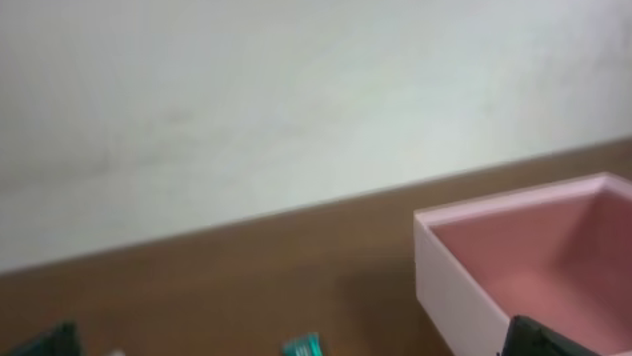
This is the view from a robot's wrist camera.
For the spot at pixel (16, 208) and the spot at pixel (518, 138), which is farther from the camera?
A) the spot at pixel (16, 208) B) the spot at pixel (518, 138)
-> B
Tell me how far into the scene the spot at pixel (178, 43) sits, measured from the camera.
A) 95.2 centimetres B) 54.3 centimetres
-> B
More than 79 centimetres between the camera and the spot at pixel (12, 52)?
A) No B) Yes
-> A
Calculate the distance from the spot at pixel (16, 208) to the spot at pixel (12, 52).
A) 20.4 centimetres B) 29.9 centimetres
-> A
